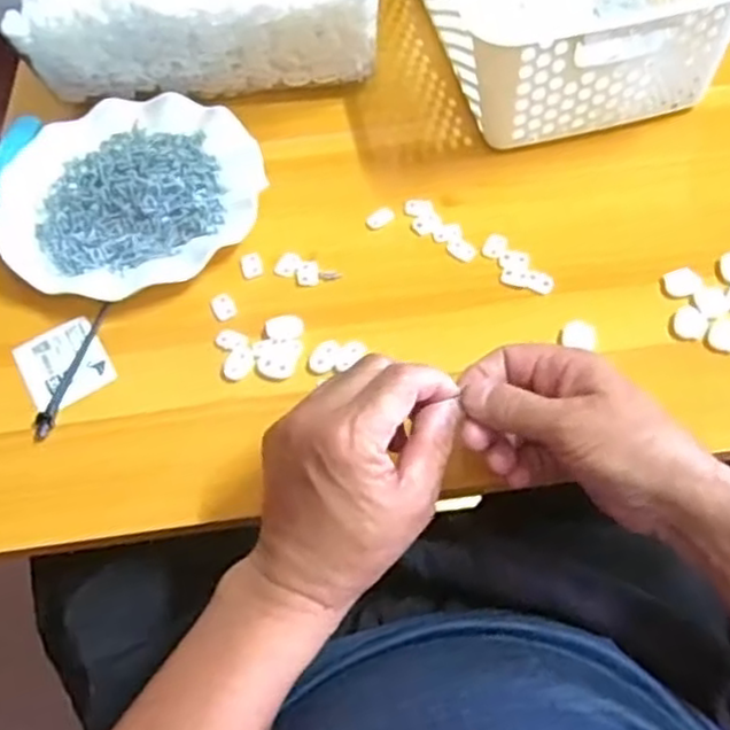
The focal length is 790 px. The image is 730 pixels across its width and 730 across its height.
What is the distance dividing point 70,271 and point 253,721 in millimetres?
320

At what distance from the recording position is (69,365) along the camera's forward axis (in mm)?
524

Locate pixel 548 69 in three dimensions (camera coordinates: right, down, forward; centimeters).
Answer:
(12.0, -19.5, 50.4)

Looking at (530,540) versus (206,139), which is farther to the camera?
(206,139)

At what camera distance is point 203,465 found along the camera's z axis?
482 millimetres

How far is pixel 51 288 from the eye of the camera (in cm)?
53.8

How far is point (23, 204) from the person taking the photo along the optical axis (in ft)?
1.901

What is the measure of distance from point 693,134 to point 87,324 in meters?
0.452

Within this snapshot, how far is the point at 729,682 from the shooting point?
442 millimetres

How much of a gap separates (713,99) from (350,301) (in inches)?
12.69

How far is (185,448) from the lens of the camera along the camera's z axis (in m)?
0.489

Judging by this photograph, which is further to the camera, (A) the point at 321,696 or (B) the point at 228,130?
(B) the point at 228,130

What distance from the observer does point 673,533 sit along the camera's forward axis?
0.376 meters

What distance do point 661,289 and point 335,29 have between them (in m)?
0.299

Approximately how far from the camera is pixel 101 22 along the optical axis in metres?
0.560

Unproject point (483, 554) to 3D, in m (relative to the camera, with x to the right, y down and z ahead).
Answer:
(0.072, 0.113, 0.480)

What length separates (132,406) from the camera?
50.6 cm

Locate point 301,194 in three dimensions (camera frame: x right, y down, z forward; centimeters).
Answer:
(-4.6, -12.5, 57.7)

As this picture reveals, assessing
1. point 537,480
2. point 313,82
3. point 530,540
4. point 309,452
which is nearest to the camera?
point 309,452

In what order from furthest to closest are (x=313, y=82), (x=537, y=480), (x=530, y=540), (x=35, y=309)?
(x=313, y=82)
(x=35, y=309)
(x=530, y=540)
(x=537, y=480)

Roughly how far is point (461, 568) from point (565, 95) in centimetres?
32.1

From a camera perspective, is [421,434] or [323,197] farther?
[323,197]
